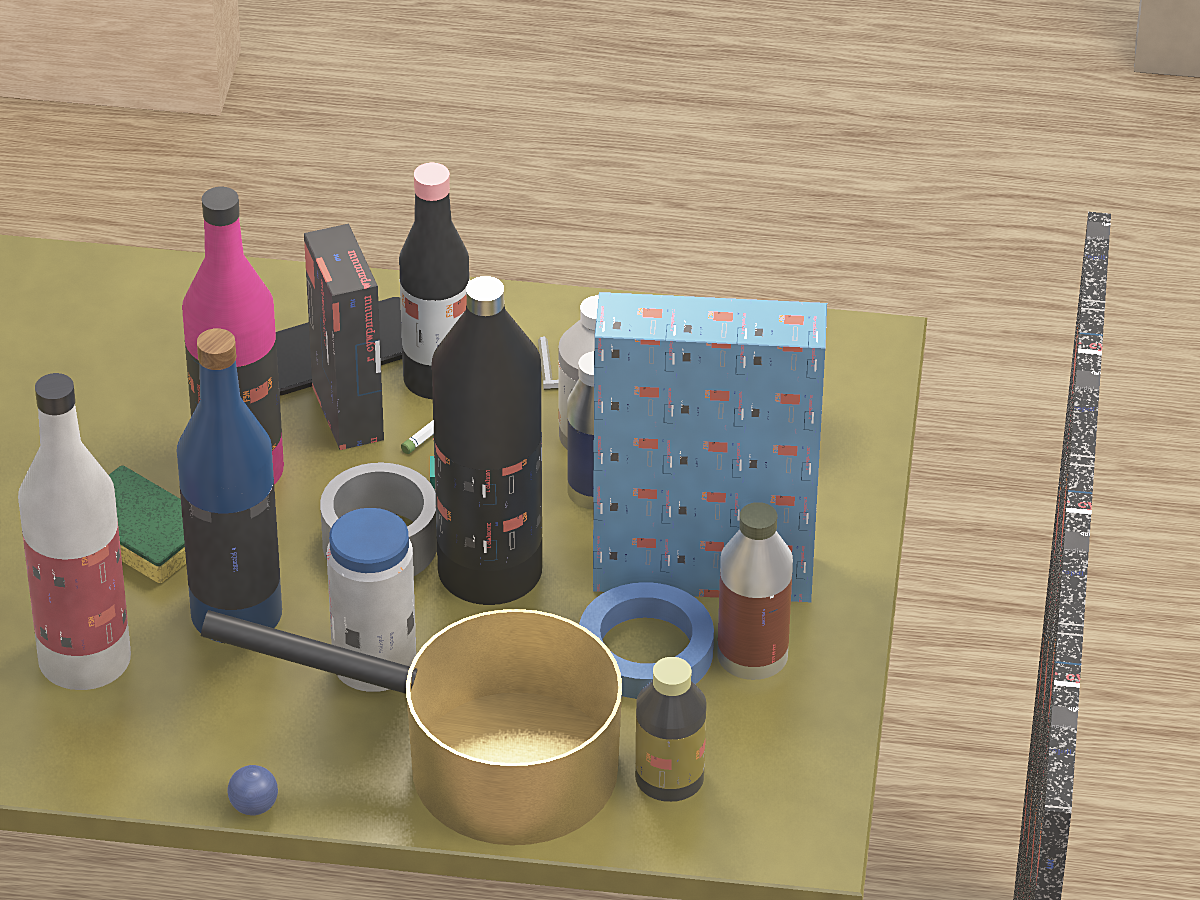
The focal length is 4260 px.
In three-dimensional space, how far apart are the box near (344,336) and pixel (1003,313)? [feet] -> About 5.2 ft.
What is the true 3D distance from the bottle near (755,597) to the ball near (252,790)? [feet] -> About 1.4 ft.
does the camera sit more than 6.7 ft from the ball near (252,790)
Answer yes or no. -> Yes.
